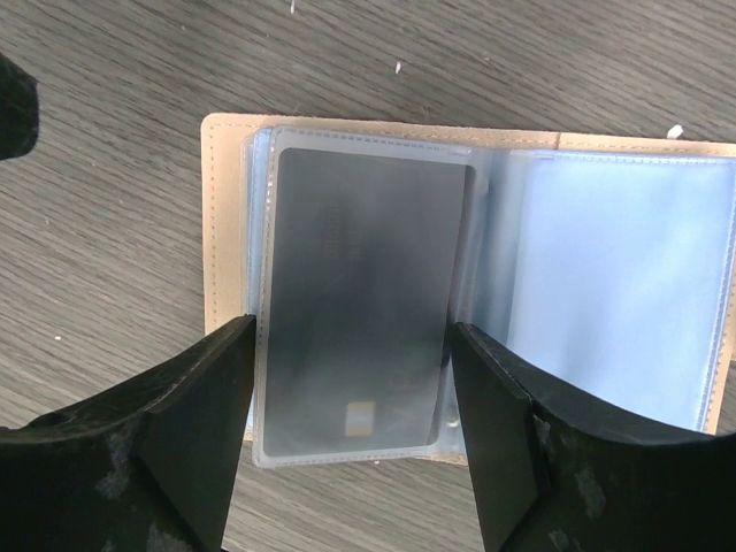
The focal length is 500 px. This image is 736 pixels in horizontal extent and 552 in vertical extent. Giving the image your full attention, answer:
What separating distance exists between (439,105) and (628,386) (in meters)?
0.100

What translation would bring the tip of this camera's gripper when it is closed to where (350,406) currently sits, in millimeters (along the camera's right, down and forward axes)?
(0, 22, 0)

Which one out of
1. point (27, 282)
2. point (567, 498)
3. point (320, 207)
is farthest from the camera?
point (27, 282)

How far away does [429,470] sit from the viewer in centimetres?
16.6

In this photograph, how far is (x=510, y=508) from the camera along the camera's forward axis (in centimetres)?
9.3

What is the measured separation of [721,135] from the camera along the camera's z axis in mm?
141

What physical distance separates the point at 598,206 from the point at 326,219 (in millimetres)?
76

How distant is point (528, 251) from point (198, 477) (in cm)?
10.2

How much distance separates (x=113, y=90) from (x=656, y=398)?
0.614ft

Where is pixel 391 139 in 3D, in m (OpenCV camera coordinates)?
(0.006, -0.037, 0.134)

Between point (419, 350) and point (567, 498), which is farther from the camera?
point (419, 350)

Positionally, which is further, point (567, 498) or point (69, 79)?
point (69, 79)

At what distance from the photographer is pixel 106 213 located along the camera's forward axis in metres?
0.156

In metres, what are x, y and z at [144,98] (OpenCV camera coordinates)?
(-0.067, -0.054, 0.148)

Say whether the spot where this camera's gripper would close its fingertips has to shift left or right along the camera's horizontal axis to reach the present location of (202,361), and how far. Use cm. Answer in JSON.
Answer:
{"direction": "left", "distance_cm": 3.1}

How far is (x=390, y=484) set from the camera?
0.168m

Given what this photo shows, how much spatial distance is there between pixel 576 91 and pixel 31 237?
17.4 centimetres

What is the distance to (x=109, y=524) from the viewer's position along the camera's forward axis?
6.5 centimetres

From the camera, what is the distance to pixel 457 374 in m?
0.143

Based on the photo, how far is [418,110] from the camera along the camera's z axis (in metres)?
0.144

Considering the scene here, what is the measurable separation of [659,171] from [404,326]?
8.2 cm

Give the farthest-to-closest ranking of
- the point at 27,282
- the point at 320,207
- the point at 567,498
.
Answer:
the point at 27,282 → the point at 320,207 → the point at 567,498

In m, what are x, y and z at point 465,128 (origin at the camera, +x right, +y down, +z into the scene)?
(0.028, -0.043, 0.144)

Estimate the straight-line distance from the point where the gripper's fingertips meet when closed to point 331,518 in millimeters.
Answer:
71

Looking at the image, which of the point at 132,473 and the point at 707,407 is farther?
the point at 707,407

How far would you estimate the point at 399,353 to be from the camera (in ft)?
0.481

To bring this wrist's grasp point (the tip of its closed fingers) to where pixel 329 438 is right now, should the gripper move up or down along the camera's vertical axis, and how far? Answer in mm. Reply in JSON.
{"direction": "down", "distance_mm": 33}
